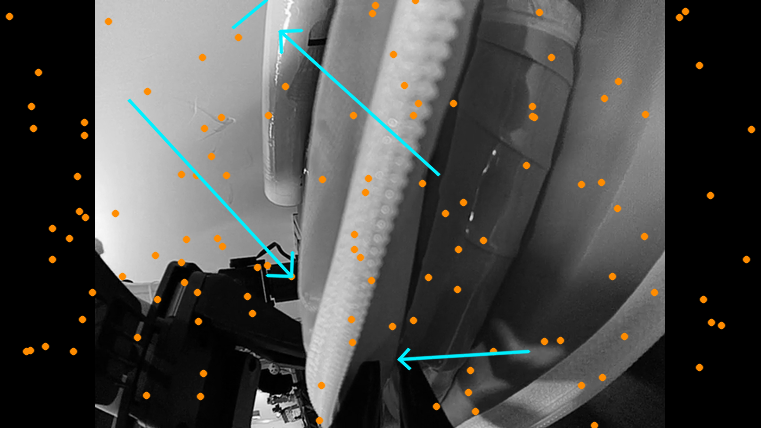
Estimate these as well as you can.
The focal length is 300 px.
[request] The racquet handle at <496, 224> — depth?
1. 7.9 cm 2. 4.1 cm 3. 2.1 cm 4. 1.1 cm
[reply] 1. 7.9 cm
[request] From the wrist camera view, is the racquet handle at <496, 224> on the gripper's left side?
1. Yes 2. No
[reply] 2. No
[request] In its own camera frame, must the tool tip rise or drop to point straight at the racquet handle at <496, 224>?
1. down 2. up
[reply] 2. up
